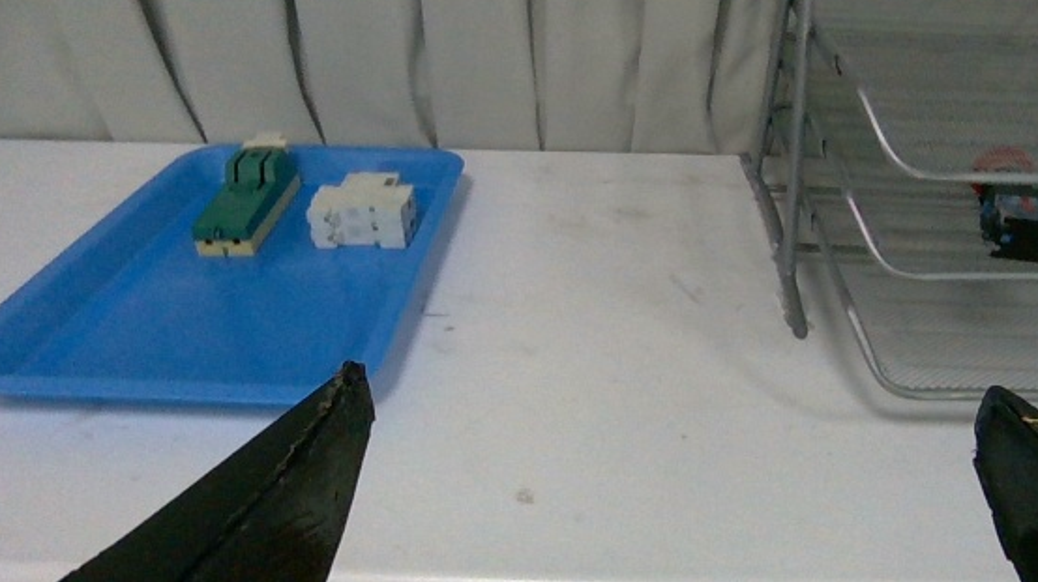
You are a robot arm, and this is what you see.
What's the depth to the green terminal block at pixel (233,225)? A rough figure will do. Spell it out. Fifty-nine centimetres.
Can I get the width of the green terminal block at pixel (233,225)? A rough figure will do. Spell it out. Five centimetres.
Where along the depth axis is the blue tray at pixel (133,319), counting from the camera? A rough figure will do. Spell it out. Fifty-three centimetres.
